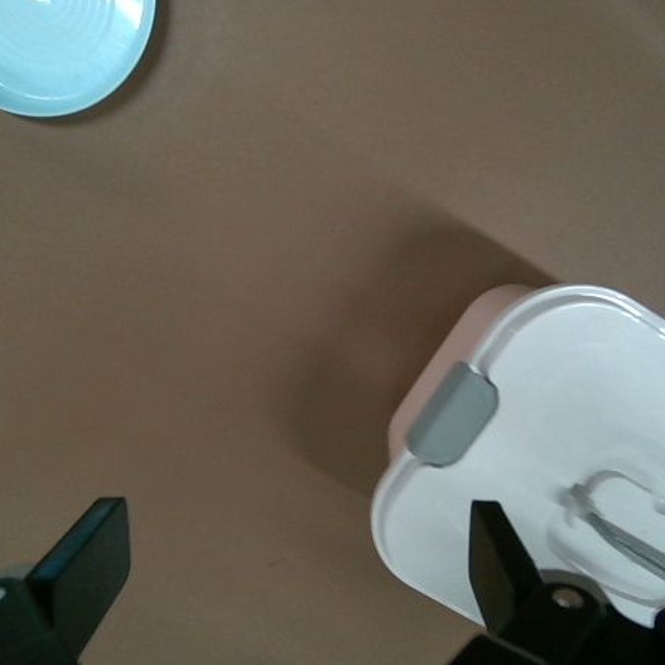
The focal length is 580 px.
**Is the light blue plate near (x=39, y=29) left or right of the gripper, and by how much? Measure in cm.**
From here, 21.5 centimetres left.

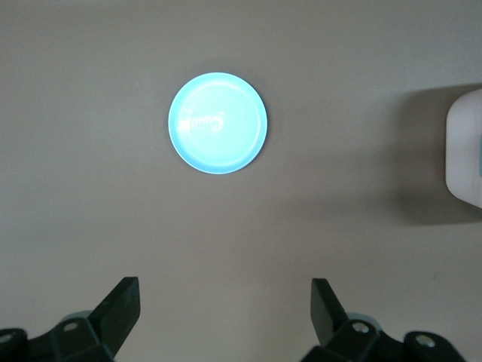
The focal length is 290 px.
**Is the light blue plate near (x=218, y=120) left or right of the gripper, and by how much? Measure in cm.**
From here, 3.7 centimetres left.

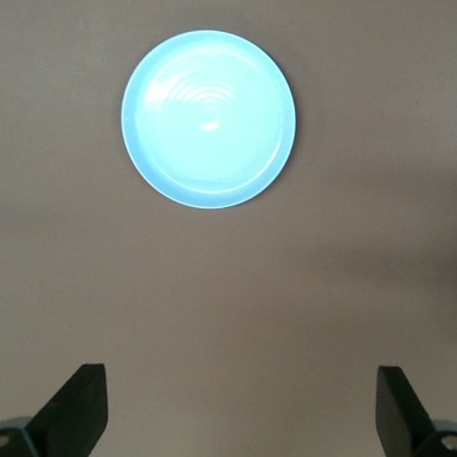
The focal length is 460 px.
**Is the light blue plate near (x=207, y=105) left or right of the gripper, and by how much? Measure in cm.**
From here, 5.7 centimetres left.

